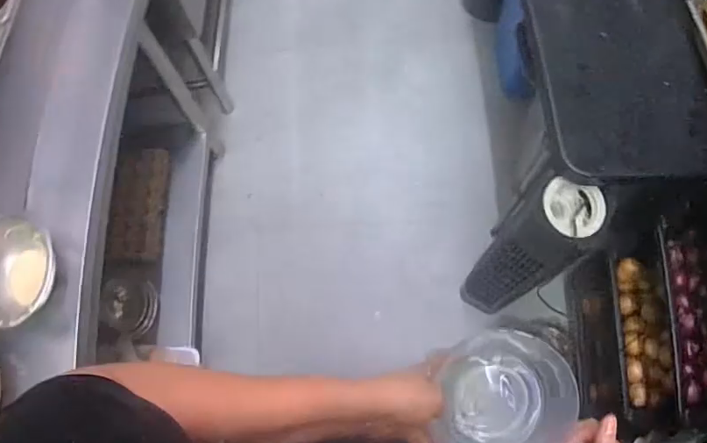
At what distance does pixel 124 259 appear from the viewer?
1288mm

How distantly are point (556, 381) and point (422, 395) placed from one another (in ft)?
0.599

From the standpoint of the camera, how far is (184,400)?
1.185ft

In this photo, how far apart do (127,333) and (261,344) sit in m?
0.369

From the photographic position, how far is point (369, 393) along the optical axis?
0.428 metres

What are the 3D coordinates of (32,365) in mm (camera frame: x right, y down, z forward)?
(-442, 198, 630)

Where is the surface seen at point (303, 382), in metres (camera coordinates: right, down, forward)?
(-0.040, 0.130, 0.421)

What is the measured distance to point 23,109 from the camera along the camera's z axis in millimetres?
755

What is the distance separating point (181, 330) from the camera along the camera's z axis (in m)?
1.307

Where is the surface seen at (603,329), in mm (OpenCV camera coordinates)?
(663, 283, 1300)

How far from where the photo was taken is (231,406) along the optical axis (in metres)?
0.373

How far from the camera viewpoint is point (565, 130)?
0.778 meters

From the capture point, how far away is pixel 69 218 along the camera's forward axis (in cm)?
70.5

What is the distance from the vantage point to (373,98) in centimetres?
164.0
